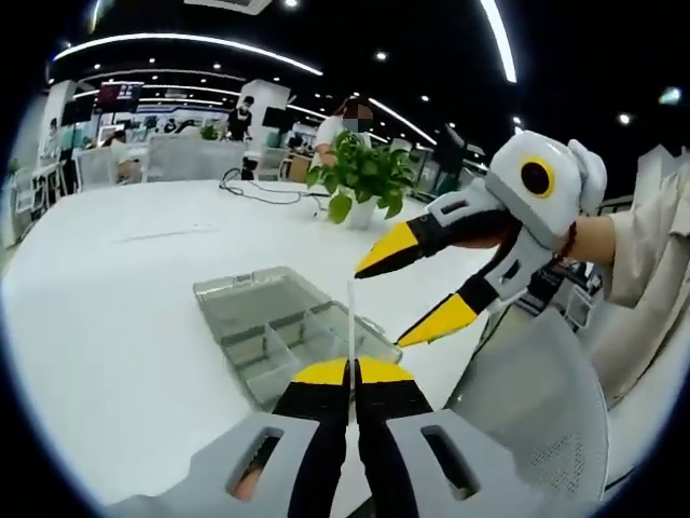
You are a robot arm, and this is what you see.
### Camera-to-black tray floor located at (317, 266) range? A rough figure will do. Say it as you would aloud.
No black tray floor visible

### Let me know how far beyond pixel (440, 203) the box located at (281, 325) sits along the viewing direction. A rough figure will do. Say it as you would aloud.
Three inches

